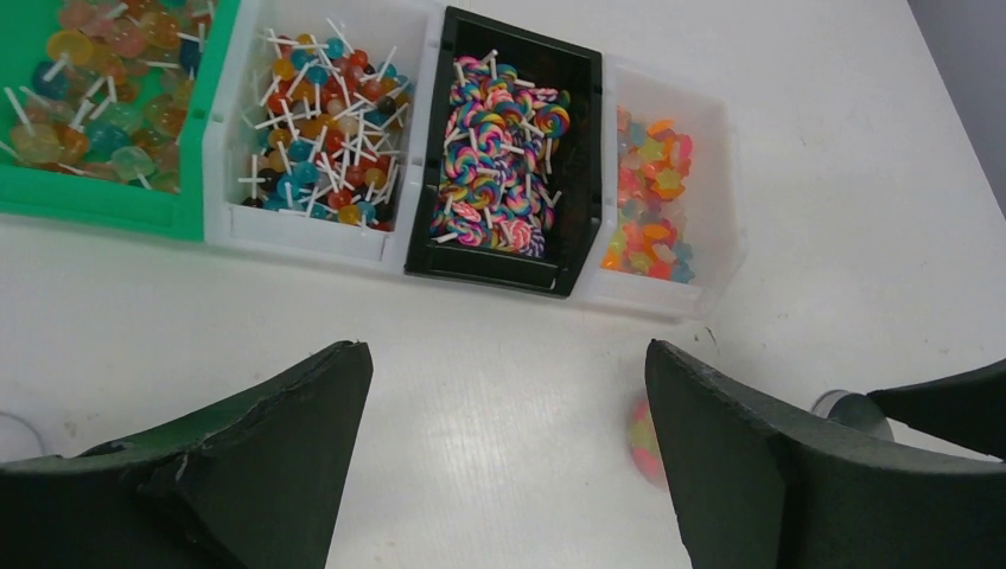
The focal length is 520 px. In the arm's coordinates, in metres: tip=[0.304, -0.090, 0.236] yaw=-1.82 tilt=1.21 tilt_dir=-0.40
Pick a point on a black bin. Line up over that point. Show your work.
Black bin: at (553, 62)
Spot straight below the gripper: (390, 408)
Error right in the image ~ 0.092 m
Error up in the image ~ 0.254 m
Image right, in the arm's axes = (cos(yaw), sin(yaw)) = (cos(-1.82), sin(-1.82)) = (-0.247, -0.969)
Image up, in the arm's axes = (-sin(yaw), cos(yaw)) = (0.969, -0.247)
Move = error right * image right + error up * image up = 0.092 * (-0.247, -0.969) + 0.254 * (0.969, -0.247) = (0.223, -0.152) m
Goal = tip + move = (0.304, -0.090) + (0.223, -0.152) = (0.527, -0.242) m
Length of the move = sqrt(0.223**2 + (-0.152)**2) = 0.270 m
Lined up to begin with (within 0.02 m)? 0.270 >= 0.02, so no
